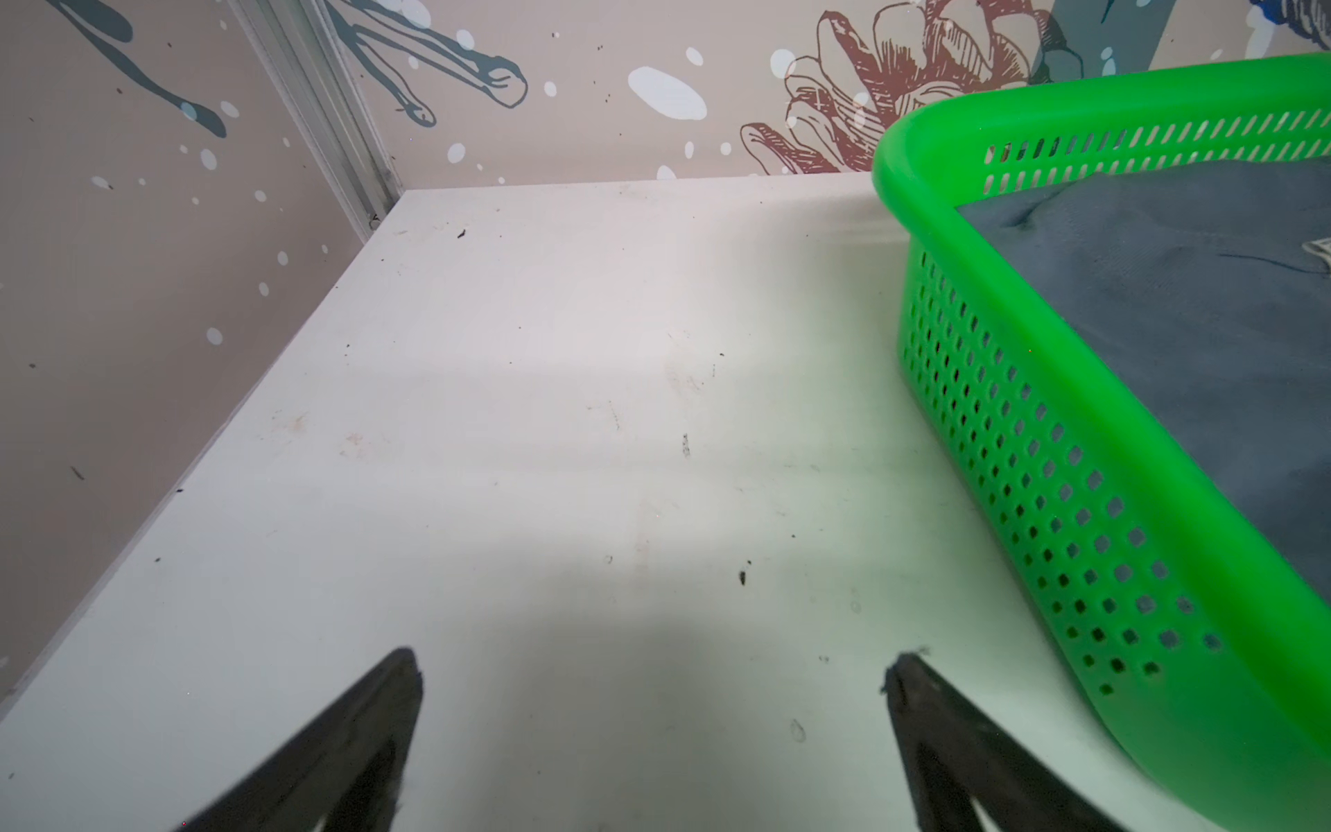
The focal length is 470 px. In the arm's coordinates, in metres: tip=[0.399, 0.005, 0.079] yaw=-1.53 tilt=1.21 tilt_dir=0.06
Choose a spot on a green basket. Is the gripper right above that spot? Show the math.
Green basket: at (1199, 700)
Where the gripper would land: (671, 738)
Offset right in the image ≈ 0.116 m
Offset up in the image ≈ -0.003 m
Image right, in the arm's axes = (cos(yaw), sin(yaw)) = (cos(-1.53), sin(-1.53)) = (0.041, -0.999)
Image up, in the arm's axes = (-sin(yaw), cos(yaw)) = (0.999, 0.041)
Move = offset right × image right + offset up × image up = 0.116 × (0.041, -0.999) + (-0.003) × (0.999, 0.041) = (0.002, -0.116) m
Goal = tip + move = (0.399, 0.005) + (0.002, -0.116) = (0.401, -0.111) m
Length of the move = √(0.002² + (-0.116)²) = 0.116 m
Lined up (within 0.02 m)? 0.116 ≥ 0.02, so no
